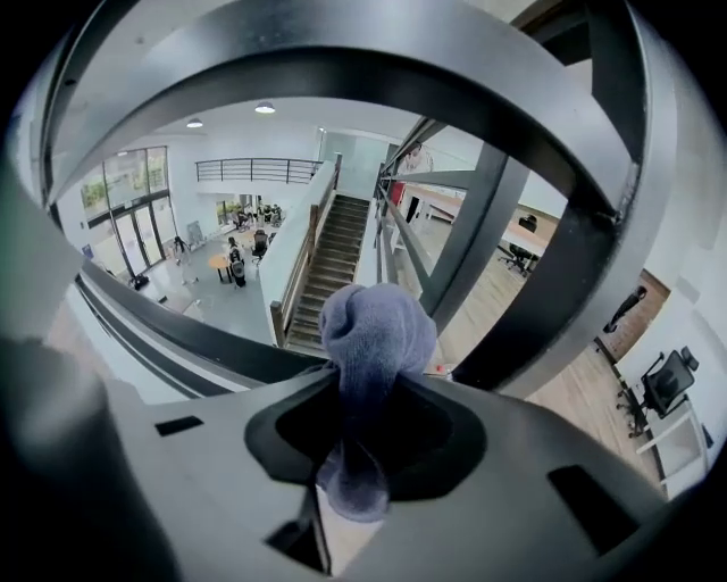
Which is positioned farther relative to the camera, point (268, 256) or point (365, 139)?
point (365, 139)

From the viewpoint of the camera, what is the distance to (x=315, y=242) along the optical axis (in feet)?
14.665

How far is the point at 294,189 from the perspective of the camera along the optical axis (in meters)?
5.359

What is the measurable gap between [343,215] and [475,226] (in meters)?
5.379

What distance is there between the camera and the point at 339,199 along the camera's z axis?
207.21 inches

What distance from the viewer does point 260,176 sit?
5.121m

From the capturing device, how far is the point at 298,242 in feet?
11.495

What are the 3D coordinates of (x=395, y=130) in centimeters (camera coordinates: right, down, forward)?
(96.0, -486.9, 421.9)

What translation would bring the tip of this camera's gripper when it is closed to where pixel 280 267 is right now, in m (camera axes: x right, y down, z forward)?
(-1.518, -0.389, 2.782)

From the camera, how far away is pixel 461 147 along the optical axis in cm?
415.1

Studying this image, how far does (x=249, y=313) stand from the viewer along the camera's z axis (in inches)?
161.43

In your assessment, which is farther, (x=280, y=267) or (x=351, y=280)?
(x=351, y=280)

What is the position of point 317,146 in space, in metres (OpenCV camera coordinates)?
(-1.708, -5.047, 5.054)

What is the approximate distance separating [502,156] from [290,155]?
709.6 centimetres

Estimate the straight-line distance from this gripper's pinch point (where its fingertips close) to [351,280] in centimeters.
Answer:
428.6

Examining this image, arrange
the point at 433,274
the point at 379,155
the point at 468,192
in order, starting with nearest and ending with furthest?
1. the point at 468,192
2. the point at 433,274
3. the point at 379,155

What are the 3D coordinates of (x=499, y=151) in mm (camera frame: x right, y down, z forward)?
(159, -160, 141)

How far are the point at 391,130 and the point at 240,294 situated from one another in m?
6.862

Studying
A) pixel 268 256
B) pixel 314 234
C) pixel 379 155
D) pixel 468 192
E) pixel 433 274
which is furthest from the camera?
pixel 379 155

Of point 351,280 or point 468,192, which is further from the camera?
point 351,280

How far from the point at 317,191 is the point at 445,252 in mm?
4545

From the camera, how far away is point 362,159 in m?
6.151

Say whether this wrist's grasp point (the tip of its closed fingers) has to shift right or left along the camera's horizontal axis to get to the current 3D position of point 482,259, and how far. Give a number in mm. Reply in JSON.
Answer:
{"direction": "right", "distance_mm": 160}

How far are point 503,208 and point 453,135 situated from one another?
6.557m

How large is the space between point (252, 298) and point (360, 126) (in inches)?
245.23

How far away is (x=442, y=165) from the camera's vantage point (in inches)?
181.52
